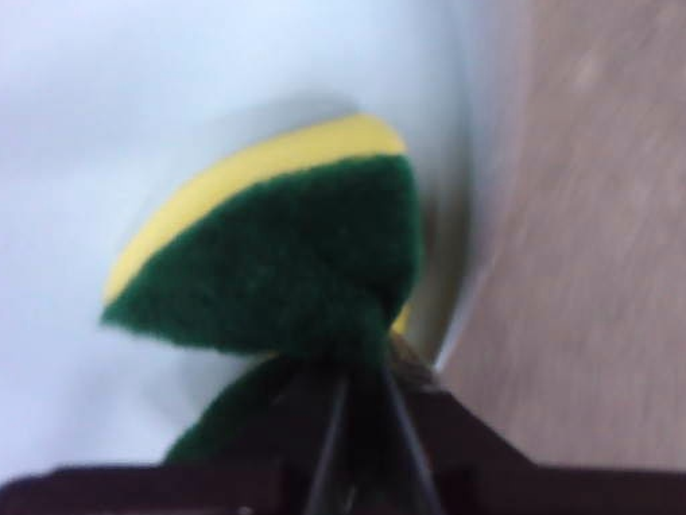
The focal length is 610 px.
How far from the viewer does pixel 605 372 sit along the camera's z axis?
0.330m

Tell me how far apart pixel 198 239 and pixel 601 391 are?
25.2 centimetres

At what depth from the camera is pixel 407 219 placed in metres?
0.169

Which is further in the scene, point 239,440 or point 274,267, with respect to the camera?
point 274,267

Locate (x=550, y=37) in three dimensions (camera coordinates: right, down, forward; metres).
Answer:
(0.126, -0.135, 0.362)

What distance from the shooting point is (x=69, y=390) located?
0.814ft

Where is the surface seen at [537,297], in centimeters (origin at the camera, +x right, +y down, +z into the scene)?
(10.5, 2.2, 32.8)

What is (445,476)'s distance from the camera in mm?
70

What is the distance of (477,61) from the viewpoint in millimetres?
345

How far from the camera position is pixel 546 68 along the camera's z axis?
1.172 ft

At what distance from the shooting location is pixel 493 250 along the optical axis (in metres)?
0.326

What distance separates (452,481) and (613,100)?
0.360 metres

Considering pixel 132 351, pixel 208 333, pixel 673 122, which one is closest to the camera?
pixel 208 333

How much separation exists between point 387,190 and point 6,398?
0.567 ft

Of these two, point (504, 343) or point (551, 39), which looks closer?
point (504, 343)

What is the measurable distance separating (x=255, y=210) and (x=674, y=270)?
0.955 feet

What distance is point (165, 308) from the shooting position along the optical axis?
0.181 meters

